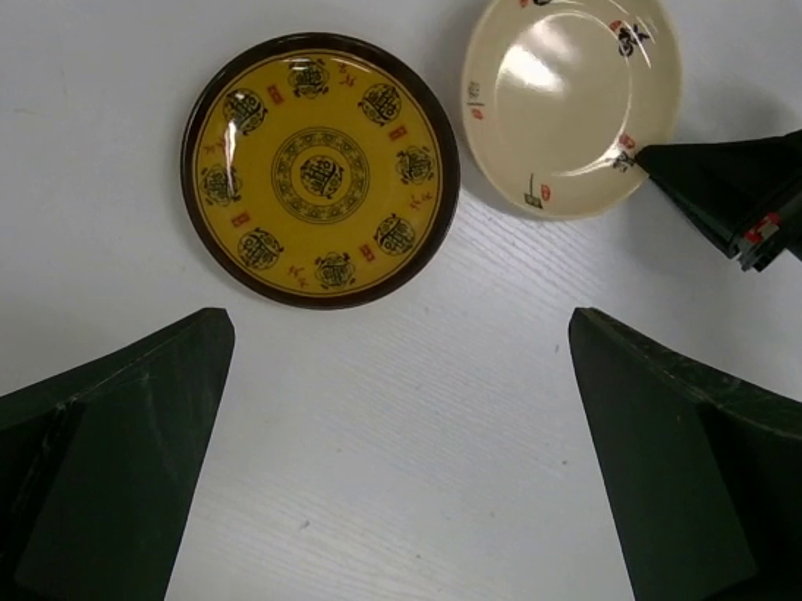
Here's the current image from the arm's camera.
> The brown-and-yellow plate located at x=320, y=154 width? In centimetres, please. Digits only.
15.0
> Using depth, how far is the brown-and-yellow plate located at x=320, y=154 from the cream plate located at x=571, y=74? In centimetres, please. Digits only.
16.6
